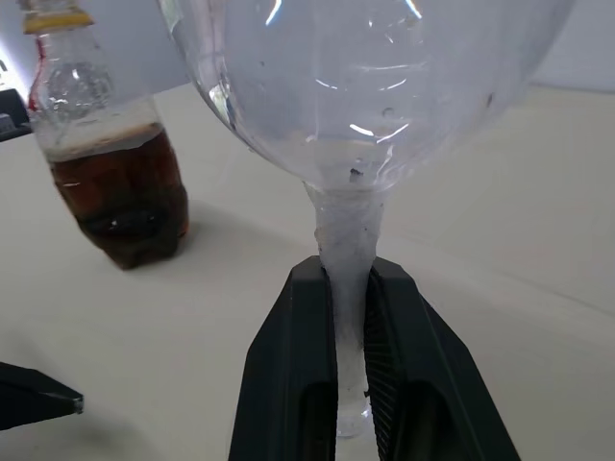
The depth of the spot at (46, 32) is 201 mm.
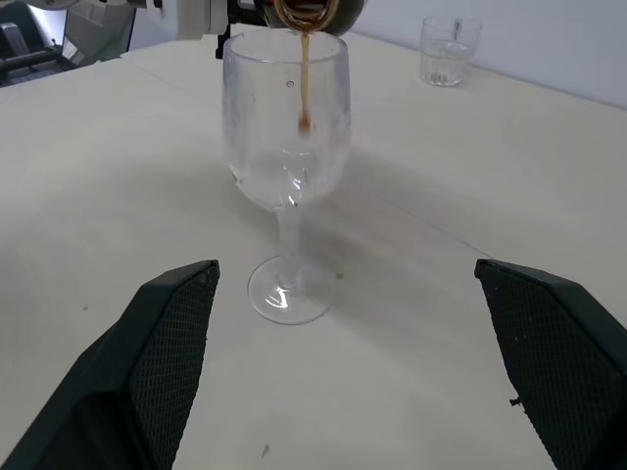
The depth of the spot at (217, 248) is 331 mm.
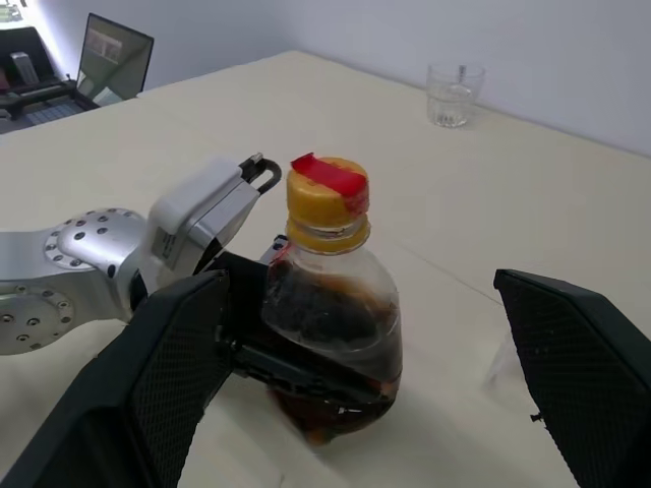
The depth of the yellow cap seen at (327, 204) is 127 mm.
